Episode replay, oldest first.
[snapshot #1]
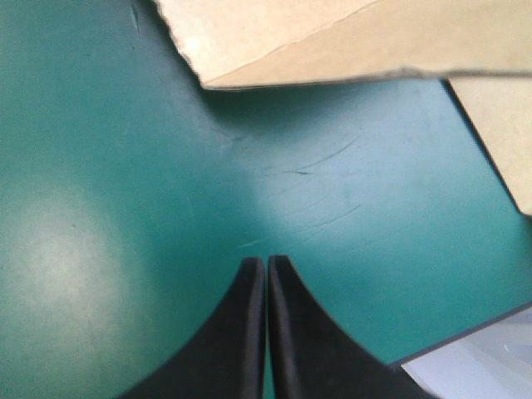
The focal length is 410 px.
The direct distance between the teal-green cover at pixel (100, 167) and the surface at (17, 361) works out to 8.1 centimetres.
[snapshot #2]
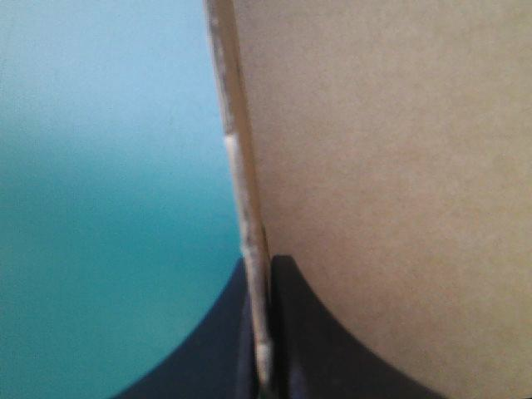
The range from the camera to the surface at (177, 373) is 6.5 centimetres.
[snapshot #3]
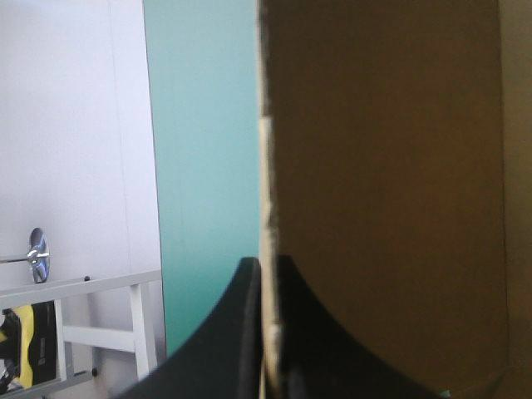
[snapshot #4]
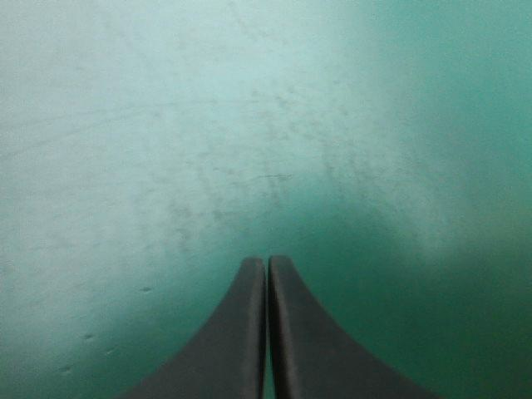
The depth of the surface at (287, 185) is 26.1 centimetres.
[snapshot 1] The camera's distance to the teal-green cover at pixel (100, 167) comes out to 15.9 centimetres.
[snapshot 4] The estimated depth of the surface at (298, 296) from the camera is 9.1 centimetres.
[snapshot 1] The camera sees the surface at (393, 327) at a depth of 17.1 centimetres.
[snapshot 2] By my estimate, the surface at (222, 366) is 6.7 centimetres from the camera.
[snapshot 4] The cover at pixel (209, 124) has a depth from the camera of 24.5 centimetres.
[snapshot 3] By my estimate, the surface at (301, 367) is 6.6 centimetres from the camera.
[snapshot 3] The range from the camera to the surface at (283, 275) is 10.2 centimetres.
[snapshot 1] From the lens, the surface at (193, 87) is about 16.1 centimetres away.
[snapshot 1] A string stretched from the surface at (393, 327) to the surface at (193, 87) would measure 12.7 centimetres.
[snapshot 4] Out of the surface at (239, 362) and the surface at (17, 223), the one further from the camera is the surface at (17, 223).
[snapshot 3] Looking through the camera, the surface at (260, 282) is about 10.0 centimetres away.
